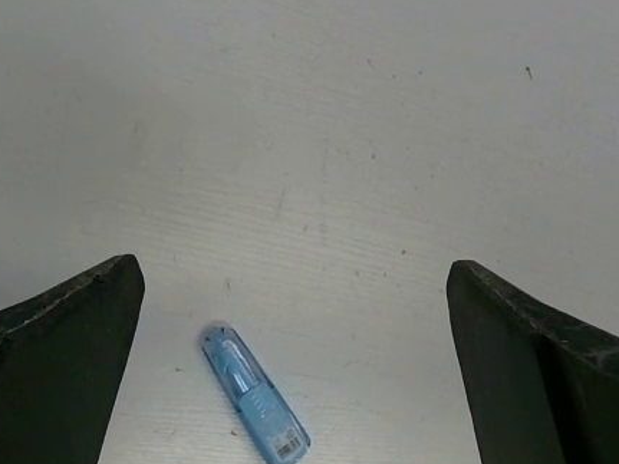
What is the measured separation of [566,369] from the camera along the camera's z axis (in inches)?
3.16

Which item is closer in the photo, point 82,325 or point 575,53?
point 82,325

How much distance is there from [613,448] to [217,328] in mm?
257

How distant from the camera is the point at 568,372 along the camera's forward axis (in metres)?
0.080

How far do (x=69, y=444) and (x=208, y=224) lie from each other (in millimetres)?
208

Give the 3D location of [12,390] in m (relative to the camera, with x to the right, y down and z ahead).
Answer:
(-0.047, 0.025, 0.090)

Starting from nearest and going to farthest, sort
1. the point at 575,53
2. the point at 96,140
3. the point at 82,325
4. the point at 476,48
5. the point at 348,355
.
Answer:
the point at 82,325 → the point at 96,140 → the point at 348,355 → the point at 476,48 → the point at 575,53

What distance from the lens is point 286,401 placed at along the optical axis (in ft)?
1.037

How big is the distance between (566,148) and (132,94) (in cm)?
29.8

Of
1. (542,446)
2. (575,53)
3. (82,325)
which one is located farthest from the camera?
(575,53)

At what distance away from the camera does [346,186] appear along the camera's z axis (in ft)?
1.123

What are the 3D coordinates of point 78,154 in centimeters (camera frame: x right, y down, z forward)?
(-12.1, -4.1, 29.2)

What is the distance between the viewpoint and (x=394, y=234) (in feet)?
1.154

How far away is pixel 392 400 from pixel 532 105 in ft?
0.734

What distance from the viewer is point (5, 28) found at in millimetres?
283

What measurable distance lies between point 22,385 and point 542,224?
1.197 ft

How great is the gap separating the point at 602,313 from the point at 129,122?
1.133 ft

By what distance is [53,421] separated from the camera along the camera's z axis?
10.4cm

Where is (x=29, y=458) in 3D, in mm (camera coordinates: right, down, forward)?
(-47, 38, 96)

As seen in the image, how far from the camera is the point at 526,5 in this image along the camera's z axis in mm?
396

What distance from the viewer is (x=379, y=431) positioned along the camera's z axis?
34.2 centimetres

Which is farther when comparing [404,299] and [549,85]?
[549,85]

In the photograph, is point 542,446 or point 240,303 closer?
point 542,446
